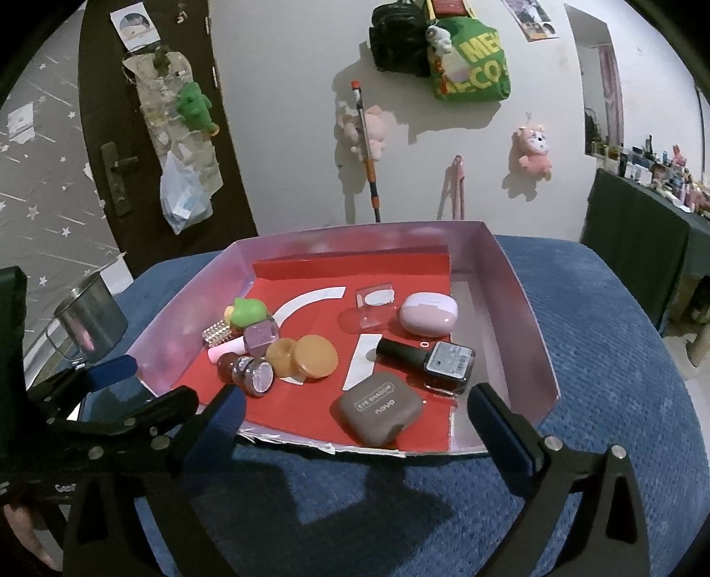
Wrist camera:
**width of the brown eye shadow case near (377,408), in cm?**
5 cm.

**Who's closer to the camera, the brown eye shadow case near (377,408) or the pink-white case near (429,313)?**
The brown eye shadow case.

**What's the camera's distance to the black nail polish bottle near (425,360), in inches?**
8 in.

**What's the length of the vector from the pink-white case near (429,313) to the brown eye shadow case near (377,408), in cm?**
10 cm.

